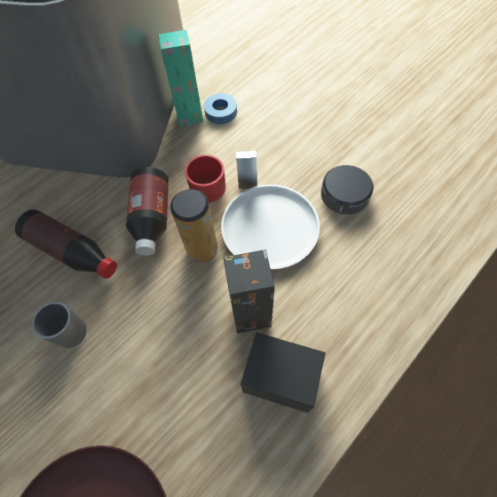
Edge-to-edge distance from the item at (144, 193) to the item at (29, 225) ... 3 cm
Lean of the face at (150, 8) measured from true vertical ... 0°
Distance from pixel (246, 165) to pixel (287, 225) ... 12 cm
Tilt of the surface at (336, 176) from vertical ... 90°
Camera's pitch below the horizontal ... 62°
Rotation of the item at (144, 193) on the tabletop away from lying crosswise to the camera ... 86°
